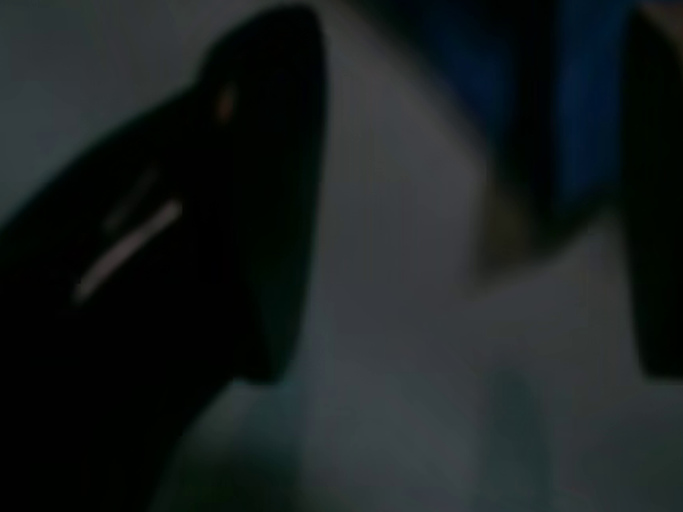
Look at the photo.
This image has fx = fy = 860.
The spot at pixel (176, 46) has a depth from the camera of 18.3 cm.
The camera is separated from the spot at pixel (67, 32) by 18.3 cm.
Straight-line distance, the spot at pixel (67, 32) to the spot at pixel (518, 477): 13.3 cm.
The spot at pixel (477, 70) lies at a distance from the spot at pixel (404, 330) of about 5.8 cm.
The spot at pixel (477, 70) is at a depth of 18.1 cm.
